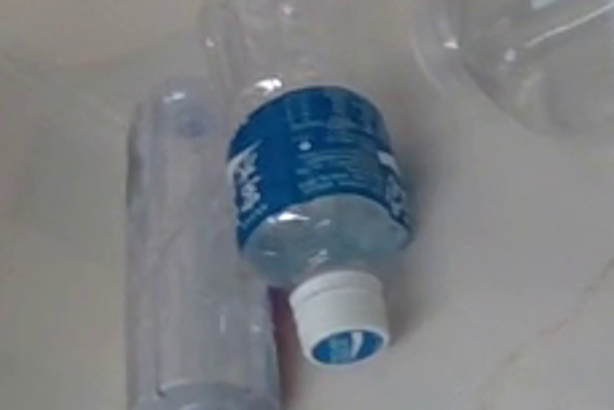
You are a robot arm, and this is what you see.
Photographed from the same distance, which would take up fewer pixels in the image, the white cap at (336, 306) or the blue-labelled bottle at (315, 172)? the white cap
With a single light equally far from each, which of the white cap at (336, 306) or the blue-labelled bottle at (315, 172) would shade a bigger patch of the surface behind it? the blue-labelled bottle
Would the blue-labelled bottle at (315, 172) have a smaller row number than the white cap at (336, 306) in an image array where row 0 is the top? yes
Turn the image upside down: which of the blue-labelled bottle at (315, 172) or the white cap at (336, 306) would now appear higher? the white cap
